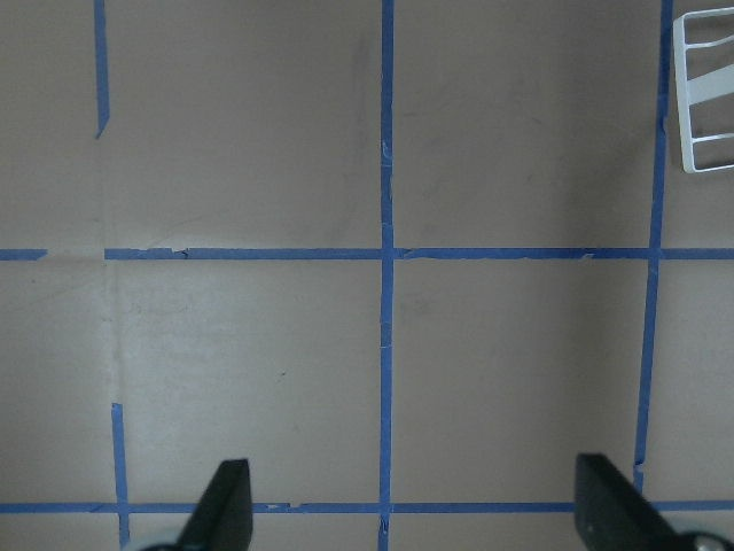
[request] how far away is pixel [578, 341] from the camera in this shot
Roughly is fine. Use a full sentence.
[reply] The depth of pixel [578, 341] is 0.49 meters.
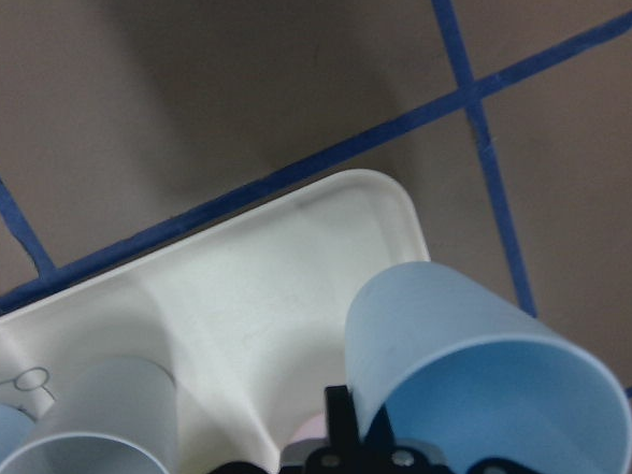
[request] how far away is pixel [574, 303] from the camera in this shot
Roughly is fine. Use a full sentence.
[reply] The depth of pixel [574, 303] is 0.32 meters.
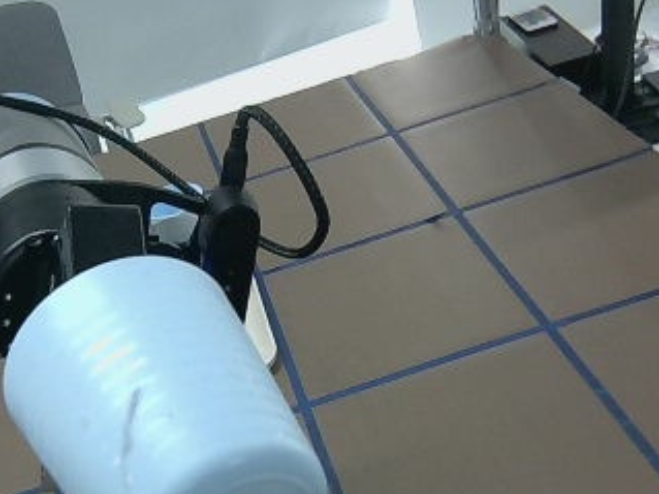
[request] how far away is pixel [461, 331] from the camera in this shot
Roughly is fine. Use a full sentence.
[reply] The depth of pixel [461, 331] is 0.93 meters.
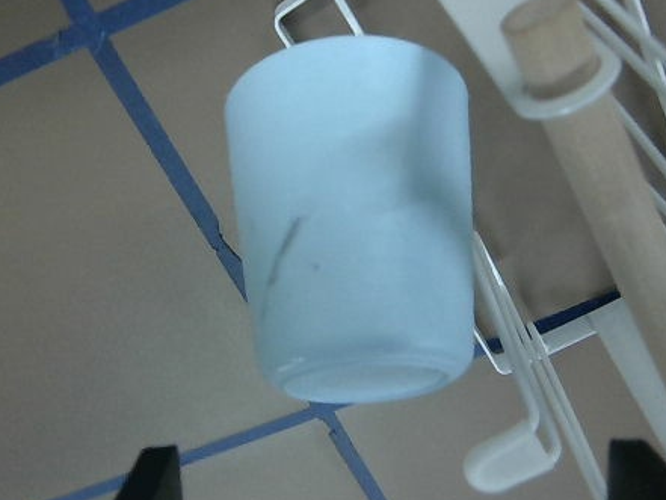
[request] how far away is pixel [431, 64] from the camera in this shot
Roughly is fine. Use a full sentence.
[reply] The depth of pixel [431, 64] is 0.17 meters.
